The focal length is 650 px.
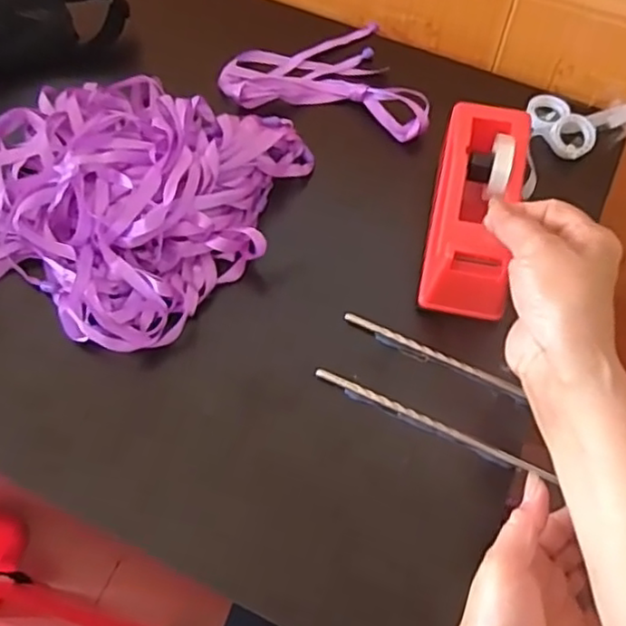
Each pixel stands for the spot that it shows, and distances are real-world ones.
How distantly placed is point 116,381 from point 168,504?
0.313ft

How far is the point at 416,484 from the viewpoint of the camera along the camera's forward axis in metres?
0.420

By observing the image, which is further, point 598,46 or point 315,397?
point 598,46

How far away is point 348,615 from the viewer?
399 mm

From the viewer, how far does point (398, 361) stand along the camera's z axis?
0.461 metres

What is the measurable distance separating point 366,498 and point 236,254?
0.664ft

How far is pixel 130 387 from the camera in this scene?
45.4cm

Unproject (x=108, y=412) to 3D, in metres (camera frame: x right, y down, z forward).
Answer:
(-0.139, 0.068, 0.442)

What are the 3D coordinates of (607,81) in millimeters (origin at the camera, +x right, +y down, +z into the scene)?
(266, -210, 588)

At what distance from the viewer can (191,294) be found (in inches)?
18.72

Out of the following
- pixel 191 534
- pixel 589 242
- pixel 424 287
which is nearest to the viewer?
pixel 589 242

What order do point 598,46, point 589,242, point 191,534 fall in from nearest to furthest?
point 589,242 < point 191,534 < point 598,46

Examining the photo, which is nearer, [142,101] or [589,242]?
[589,242]

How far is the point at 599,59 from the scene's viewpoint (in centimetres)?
57.9

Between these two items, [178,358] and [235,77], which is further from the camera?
[235,77]

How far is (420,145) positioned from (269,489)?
0.315 meters

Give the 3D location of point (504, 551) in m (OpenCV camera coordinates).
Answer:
(0.104, 0.130, 0.354)

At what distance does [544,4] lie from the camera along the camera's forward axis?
0.561 m

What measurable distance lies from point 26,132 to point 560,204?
419 millimetres

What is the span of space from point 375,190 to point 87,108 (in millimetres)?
244

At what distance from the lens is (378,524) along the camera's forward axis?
0.415 m

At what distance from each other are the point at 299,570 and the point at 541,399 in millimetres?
183

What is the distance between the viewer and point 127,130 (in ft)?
1.741
